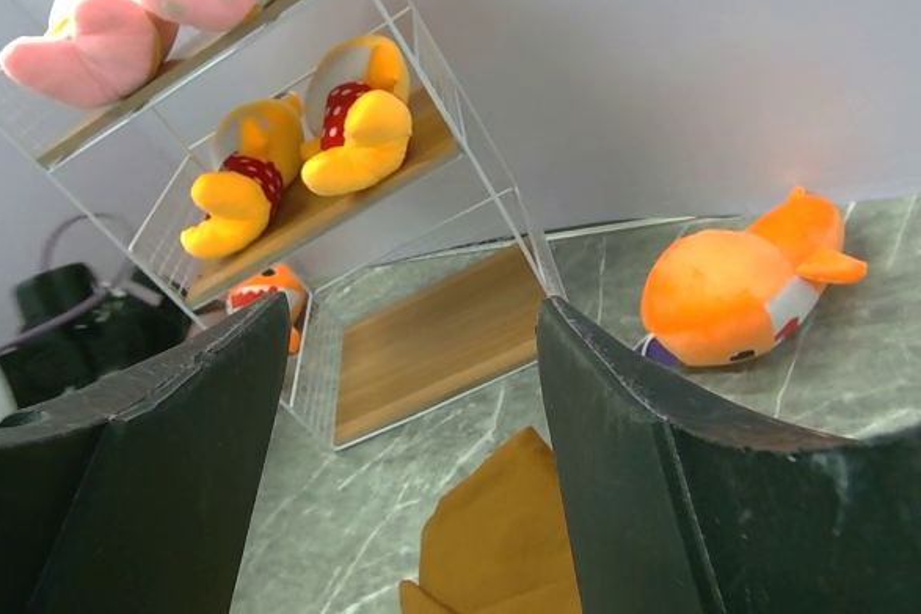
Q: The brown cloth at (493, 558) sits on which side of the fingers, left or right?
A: right
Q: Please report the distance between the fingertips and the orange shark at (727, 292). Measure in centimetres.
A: 37.9 cm
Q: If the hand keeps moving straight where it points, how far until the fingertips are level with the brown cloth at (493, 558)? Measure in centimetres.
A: 1.8 cm
